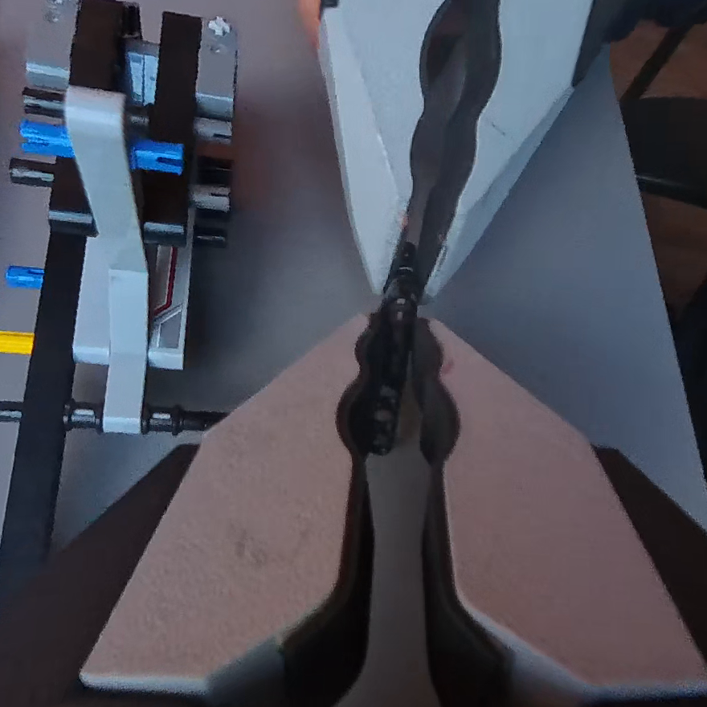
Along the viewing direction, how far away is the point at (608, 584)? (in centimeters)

7.1cm

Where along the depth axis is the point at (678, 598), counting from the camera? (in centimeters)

6.9cm

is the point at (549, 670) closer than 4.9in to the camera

yes

